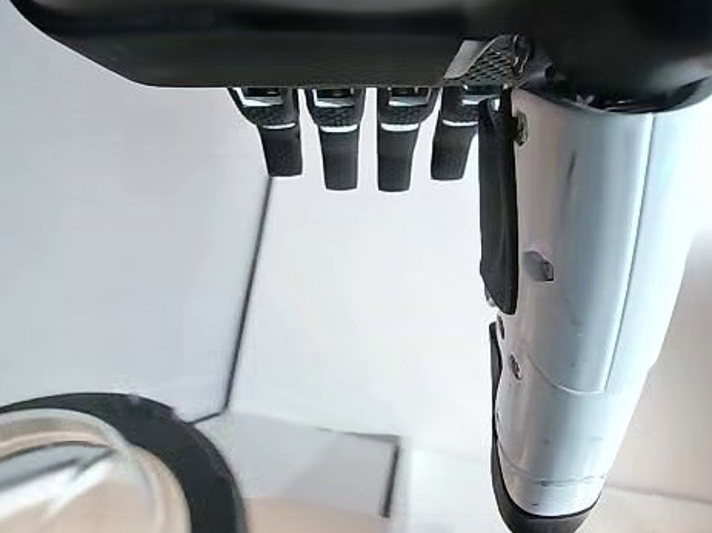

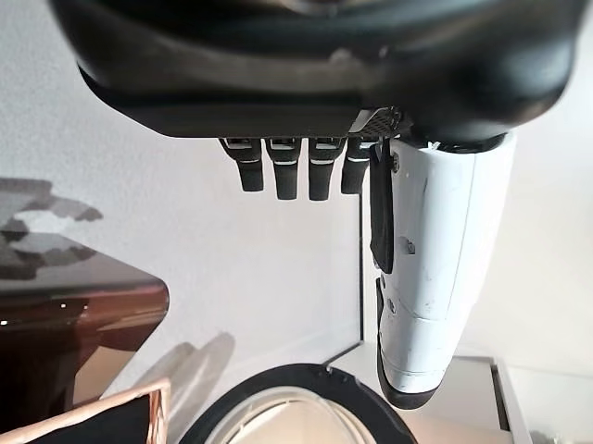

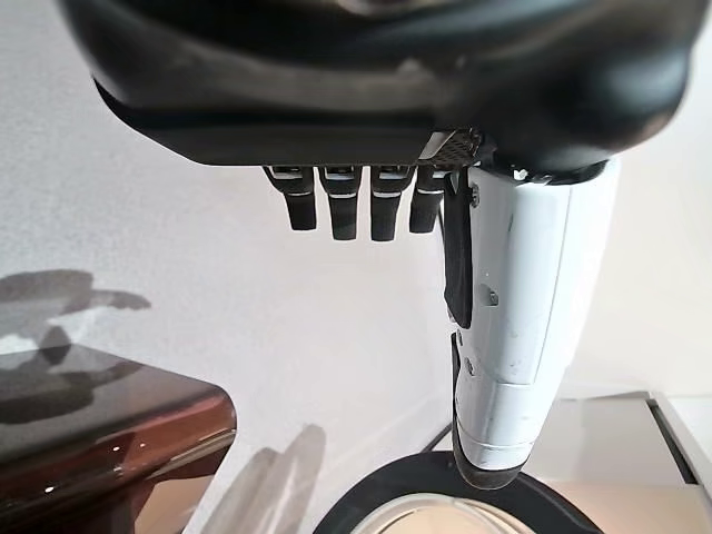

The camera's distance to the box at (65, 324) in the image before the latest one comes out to 26 centimeters.
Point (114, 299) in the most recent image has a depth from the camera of 54 centimeters.
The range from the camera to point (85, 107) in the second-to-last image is 57 centimeters.
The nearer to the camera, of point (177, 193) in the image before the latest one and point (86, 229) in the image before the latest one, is point (86, 229) in the image before the latest one.
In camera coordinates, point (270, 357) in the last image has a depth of 75 centimeters.
